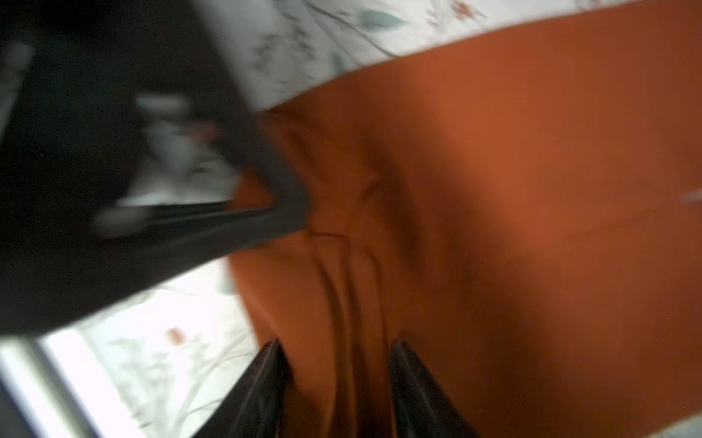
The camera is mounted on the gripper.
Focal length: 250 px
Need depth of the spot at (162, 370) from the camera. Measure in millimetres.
About 105 millimetres.
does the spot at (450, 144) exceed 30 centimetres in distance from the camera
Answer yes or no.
No.
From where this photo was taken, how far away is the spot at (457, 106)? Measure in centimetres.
About 13.0 centimetres.
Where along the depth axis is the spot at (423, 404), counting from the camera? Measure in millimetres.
About 63 millimetres.
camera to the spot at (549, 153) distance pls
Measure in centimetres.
About 13.3 centimetres.
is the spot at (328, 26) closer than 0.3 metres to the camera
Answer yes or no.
Yes.
